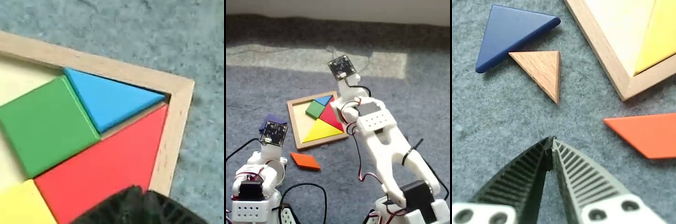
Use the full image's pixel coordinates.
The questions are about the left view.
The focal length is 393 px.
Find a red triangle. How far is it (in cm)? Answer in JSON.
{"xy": [108, 167], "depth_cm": 17.3}
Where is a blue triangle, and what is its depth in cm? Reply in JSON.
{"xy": [108, 97], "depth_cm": 17.8}
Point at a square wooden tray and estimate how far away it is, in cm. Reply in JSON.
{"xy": [183, 101], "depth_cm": 18.1}
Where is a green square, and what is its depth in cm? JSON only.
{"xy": [46, 126], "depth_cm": 17.4}
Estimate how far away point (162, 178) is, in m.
0.17
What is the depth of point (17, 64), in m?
0.18
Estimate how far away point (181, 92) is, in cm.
18.1
